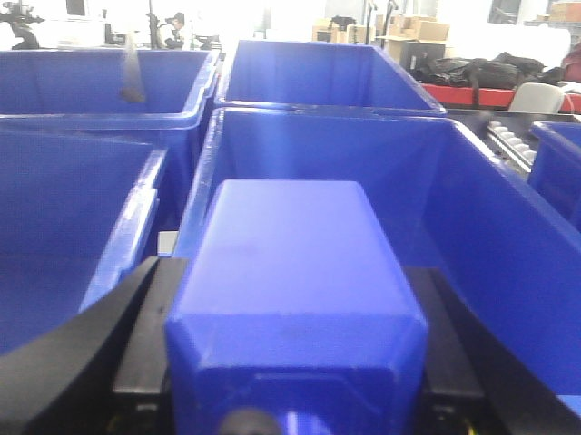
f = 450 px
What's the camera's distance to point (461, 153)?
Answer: 60.2 centimeters.
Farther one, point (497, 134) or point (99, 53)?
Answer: Point (497, 134).
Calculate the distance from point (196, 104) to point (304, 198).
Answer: 48.6 centimeters.
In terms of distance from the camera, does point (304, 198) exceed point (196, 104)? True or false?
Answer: False.
